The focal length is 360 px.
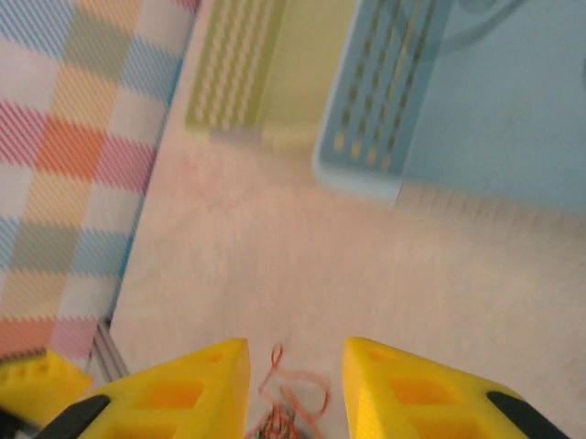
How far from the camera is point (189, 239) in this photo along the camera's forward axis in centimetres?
48.5

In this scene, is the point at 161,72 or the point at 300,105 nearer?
the point at 300,105

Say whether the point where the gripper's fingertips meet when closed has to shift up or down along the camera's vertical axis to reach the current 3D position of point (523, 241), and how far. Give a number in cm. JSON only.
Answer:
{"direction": "up", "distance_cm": 2.3}

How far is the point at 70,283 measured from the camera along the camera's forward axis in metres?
0.647

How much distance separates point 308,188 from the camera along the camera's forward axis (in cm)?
33.4

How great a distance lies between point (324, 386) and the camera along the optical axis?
11.13 inches

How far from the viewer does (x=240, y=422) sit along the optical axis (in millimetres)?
83

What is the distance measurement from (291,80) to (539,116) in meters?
0.237

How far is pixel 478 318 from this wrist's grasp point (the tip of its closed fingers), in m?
0.163

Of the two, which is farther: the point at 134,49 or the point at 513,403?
the point at 134,49

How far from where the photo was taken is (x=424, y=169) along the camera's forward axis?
248 millimetres

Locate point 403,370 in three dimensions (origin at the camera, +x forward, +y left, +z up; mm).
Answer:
(72, -23, -30)

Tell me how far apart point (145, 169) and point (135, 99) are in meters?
0.127

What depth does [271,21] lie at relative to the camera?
1.298 feet

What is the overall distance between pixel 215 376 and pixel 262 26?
0.404 m

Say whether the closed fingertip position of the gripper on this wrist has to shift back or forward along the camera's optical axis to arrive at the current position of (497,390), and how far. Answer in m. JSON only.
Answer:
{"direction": "back", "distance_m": 0.029}

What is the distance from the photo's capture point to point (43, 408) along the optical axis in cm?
23.0

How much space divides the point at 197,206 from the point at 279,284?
0.661 ft

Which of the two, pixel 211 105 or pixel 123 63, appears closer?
pixel 211 105

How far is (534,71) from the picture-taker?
0.680 ft

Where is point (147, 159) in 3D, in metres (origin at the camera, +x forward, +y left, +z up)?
(0.676, 0.266, 0.116)

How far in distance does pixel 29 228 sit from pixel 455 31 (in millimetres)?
653

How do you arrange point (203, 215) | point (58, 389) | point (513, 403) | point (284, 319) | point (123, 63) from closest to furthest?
1. point (513, 403)
2. point (58, 389)
3. point (284, 319)
4. point (203, 215)
5. point (123, 63)

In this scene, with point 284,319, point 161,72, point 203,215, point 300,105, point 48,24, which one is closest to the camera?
point 284,319

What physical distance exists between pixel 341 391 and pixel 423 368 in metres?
0.222

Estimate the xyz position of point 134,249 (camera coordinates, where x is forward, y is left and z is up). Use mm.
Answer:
(626, 270, -50)

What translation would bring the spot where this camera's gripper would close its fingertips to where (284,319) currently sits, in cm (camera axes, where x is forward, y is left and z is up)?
(23.6, 0.6, -5.5)
